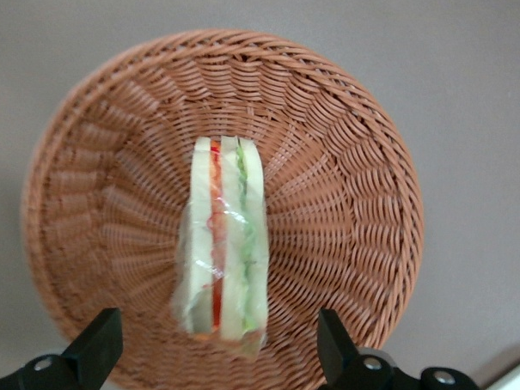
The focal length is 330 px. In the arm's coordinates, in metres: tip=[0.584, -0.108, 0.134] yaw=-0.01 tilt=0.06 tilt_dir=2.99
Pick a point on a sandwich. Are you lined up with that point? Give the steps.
Sandwich: at (223, 246)
Going straight down, the gripper lands at: (226, 299)
Error right in the picture ~ -0.002 m
Error up in the picture ~ 0.025 m
Picture right, in the arm's axes = (cos(yaw), sin(yaw)) = (cos(-0.01), sin(-0.01)) = (1.000, -0.010)
Picture up, in the arm's axes = (-sin(yaw), cos(yaw)) = (0.010, 1.000)
Move = error right * picture right + error up * picture up = -0.002 * (1.000, -0.010) + 0.025 * (0.010, 1.000) = (-0.002, 0.025) m
Target = tip + move = (0.584, -0.108) + (-0.002, 0.025) = (0.582, -0.083) m
Distance to move = sqrt((-0.002)**2 + 0.025**2) = 0.025 m
Lined up (within 0.02 m)? 0.025 >= 0.02, so no
